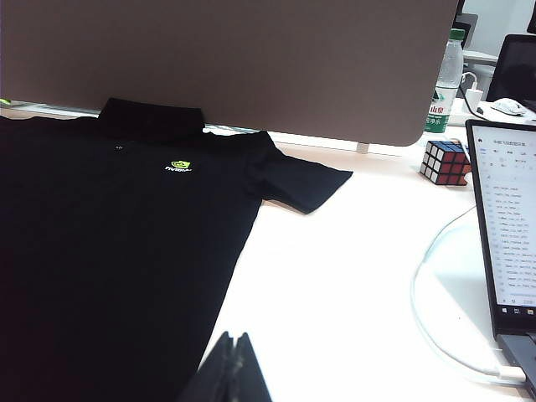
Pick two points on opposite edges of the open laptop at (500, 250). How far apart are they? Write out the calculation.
Physical span ≈ 21.7 cm
Edges: (500, 123), (500, 347)
Span in pixels = 347 − 123 = 224 px
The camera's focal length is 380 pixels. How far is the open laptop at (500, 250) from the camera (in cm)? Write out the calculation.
Distance = focal length × physical span ÷ span in pixels = 380 × 21.7 ÷ 224 = 36.8 cm
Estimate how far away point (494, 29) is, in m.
3.960
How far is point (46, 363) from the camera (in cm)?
26.7
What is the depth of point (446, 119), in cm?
77.6
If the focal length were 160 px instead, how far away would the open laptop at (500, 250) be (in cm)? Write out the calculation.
Distance = focal length × physical span ÷ span in pixels = 160 × 21.7 ÷ 224 = 15.5 cm
